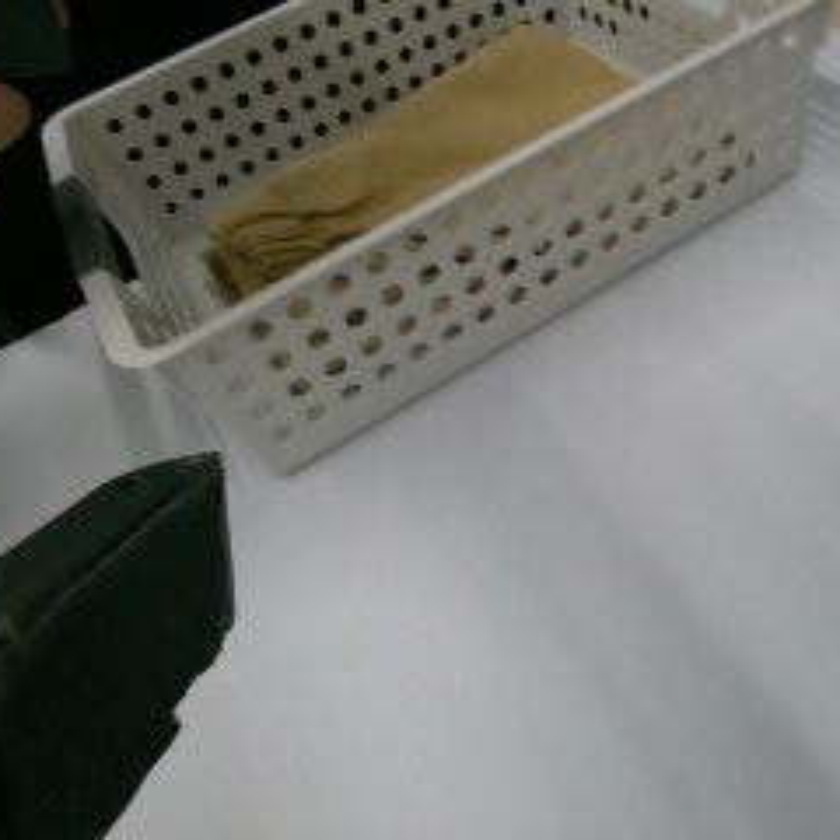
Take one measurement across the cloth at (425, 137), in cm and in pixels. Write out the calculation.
True size ≈ 22.4 cm
Edge pixels: (204, 260), (581, 52)
Apparent size = √((581 − 204)² + (260 − 52)²) = 431 px
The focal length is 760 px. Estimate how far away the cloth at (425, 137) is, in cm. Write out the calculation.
Distance = focal length × true size / apparent size = 760 × 22.4 / 431 = 39.5 cm
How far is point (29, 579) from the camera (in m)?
0.060
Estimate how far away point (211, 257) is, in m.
0.370
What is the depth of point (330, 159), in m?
0.367
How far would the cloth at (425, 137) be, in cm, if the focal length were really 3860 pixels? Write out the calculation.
Distance = focal length × true size / apparent size = 3860 × 22.4 / 431 = 200.6 cm
